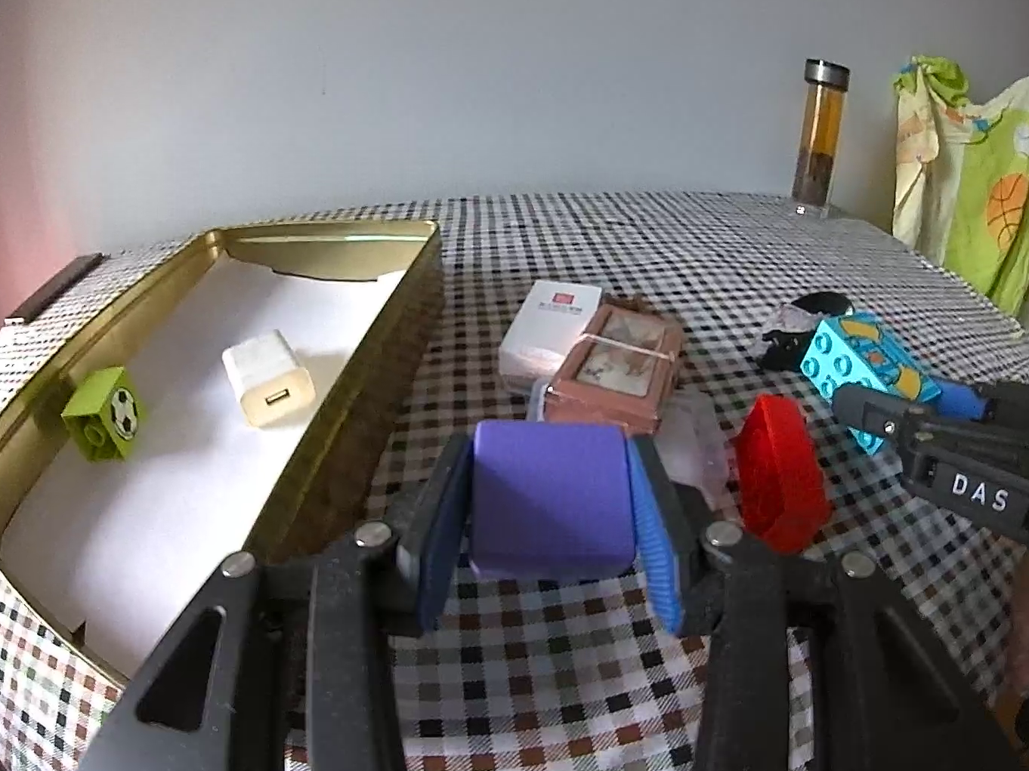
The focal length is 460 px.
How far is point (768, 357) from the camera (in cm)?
23.8
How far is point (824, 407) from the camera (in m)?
0.215
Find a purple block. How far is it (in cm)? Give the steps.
Pixel: (551, 487)
Endpoints: (471, 498), (630, 504)
Apparent size = sqrt((630 - 471)^2 + (504 - 498)^2) = 159 px
Physical size: about 3.7 cm
Depth = focal length * physical size / apparent size = 460 * 3.7 / 159 = 10.7 cm
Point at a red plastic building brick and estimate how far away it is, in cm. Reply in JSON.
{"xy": [786, 507], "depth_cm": 12.8}
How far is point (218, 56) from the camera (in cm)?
34.7
